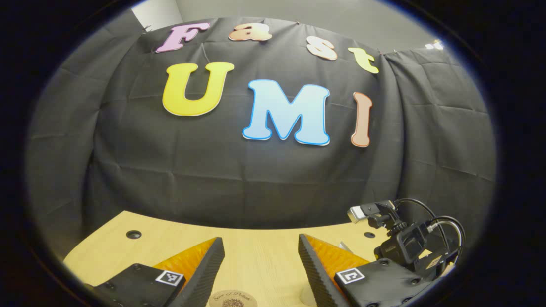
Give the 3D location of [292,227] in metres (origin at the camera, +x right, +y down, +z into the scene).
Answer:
(0.112, 0.443, 0.751)

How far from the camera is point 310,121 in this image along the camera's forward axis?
746 millimetres

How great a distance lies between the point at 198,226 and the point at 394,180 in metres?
1.145

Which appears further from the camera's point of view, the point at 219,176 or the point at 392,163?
the point at 392,163

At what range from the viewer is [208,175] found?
0.658 meters

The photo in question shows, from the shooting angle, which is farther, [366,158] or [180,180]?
[366,158]

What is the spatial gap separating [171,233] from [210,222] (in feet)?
0.821

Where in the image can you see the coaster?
(233, 302)

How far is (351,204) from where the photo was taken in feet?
2.720

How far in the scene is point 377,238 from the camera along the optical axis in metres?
0.497

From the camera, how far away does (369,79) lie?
2.807ft

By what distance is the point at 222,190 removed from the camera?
67.1cm

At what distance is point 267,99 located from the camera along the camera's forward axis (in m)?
0.705

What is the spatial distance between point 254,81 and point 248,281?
0.865 m

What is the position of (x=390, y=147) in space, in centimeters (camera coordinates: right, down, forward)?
(79.4, -6.6, 86.3)

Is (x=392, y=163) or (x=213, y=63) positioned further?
(x=392, y=163)

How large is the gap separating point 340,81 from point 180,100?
879 millimetres

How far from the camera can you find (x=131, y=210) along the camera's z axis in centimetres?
55.5
